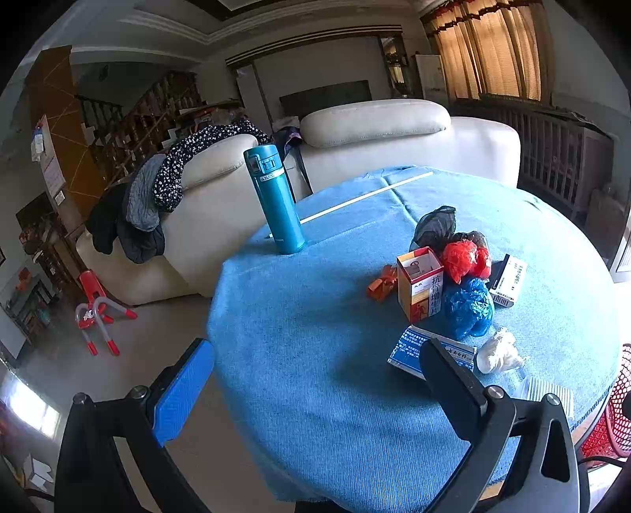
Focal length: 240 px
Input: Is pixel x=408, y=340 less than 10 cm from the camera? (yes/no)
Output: no
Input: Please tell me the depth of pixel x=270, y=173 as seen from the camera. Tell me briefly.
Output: 41.2 cm or so.
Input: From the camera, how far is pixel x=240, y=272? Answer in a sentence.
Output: Pixel x=240, y=272 sits about 49.5 cm away.
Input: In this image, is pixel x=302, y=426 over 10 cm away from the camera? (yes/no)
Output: yes
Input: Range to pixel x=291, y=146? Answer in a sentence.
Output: That's 76.1 cm.
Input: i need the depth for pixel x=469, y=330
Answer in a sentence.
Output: I'd estimate 24.5 cm.
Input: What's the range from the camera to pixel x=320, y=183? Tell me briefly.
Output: Depth: 82.2 cm.
